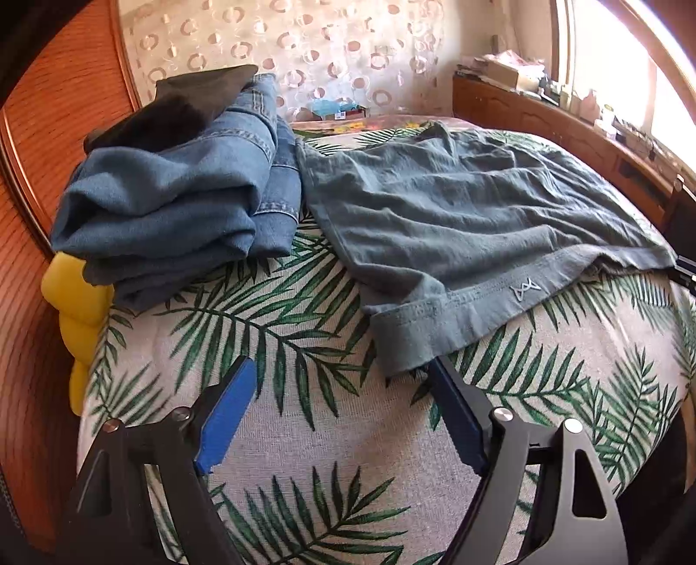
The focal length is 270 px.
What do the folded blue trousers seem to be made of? They seem to be made of denim.
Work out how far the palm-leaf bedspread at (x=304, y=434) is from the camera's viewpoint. 4.1 inches
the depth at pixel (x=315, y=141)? 13.0 inches
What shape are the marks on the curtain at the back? Round, like rings
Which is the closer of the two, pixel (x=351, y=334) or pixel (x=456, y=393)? pixel (x=456, y=393)
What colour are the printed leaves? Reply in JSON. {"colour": "green"}
